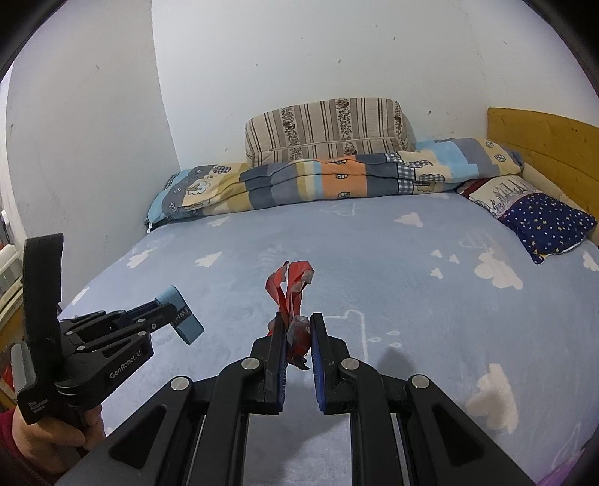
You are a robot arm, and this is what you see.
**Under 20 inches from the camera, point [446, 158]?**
Nope

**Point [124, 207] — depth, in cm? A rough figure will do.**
88 centimetres

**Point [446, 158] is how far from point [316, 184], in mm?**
527 millimetres

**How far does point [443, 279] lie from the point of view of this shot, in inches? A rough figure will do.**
15 inches

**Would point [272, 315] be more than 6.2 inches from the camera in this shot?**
Yep

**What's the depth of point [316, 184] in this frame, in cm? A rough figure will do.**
83 centimetres

